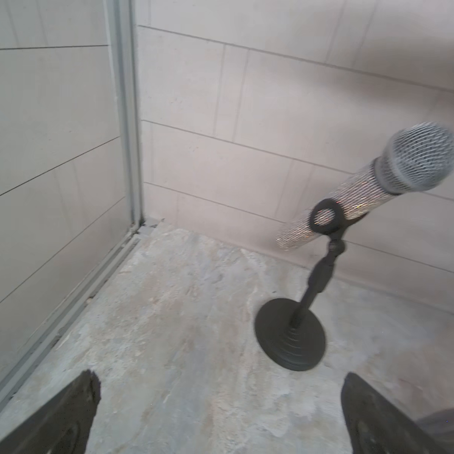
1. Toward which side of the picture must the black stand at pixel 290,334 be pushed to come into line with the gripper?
left
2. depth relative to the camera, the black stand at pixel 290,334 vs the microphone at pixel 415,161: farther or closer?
farther
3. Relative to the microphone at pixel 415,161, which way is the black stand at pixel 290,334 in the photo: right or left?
left
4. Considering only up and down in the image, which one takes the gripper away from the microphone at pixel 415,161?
down
